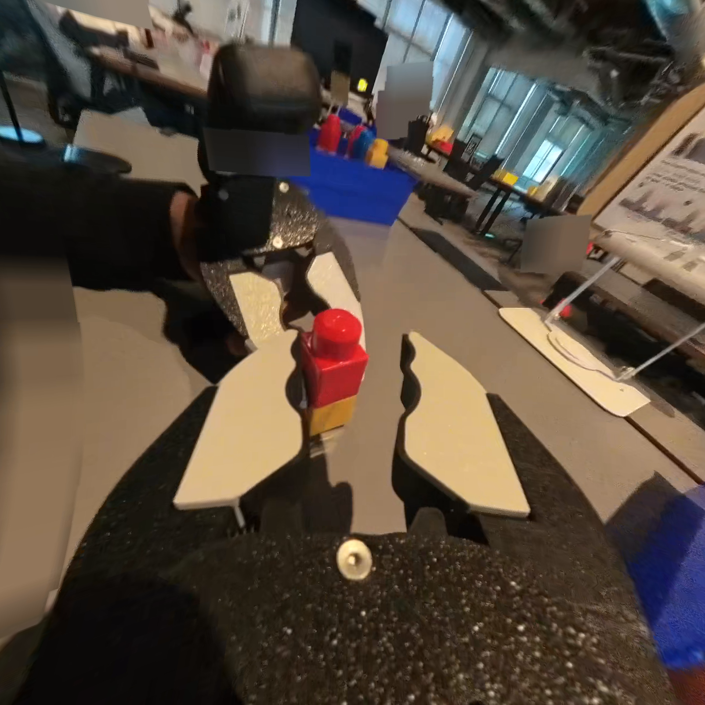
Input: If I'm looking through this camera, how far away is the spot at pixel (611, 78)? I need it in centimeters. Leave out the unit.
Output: 480.4
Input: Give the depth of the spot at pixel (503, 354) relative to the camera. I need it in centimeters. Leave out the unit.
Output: 40.6
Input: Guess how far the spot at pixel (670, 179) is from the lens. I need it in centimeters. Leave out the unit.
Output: 41.7
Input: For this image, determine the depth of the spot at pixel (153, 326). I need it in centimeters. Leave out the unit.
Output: 23.7
